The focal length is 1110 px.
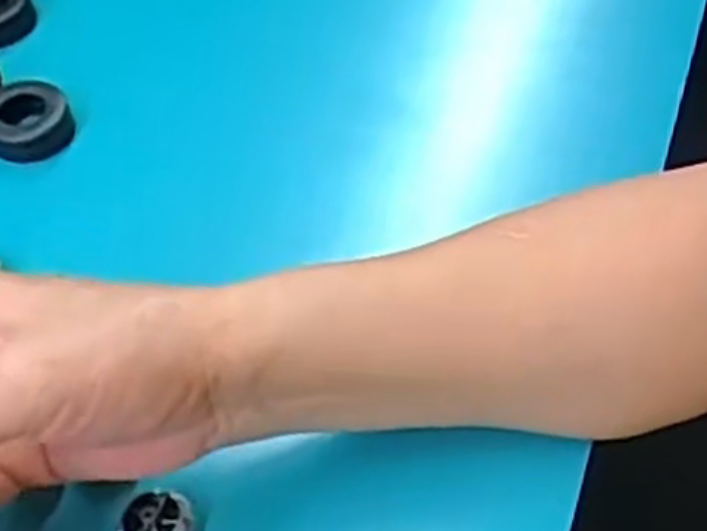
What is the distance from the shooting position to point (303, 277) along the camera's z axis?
35.9 centimetres

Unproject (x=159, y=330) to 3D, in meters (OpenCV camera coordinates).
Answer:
(-0.055, 0.019, 0.329)

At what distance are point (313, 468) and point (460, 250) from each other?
0.324 ft

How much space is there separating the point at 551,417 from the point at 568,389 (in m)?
0.016

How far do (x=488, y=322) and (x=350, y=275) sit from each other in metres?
0.047

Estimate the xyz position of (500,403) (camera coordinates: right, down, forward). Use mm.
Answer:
(49, 46, 370)

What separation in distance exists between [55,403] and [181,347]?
3.8 centimetres

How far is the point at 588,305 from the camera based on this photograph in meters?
0.361

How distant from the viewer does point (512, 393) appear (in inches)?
14.42

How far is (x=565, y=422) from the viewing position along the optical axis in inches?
15.07

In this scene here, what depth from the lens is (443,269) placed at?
364 millimetres

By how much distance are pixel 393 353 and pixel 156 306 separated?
7.4 centimetres

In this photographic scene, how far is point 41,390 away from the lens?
31.1cm

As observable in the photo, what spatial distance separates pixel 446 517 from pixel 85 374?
0.149m

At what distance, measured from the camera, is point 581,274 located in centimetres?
36.0

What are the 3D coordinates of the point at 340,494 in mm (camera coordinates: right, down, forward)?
(-4, 83, 403)

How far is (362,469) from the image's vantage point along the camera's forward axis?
15.95 inches

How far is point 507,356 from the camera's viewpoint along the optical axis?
361 mm

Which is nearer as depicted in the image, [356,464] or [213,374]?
[213,374]

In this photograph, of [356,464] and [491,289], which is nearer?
[491,289]
